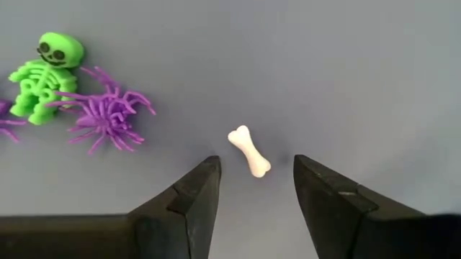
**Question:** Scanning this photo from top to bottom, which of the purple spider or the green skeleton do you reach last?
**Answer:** the purple spider

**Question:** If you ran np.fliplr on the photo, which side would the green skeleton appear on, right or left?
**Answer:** right

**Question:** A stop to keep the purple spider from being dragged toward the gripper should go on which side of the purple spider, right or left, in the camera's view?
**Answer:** right

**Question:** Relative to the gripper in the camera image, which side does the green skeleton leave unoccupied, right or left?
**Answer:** right

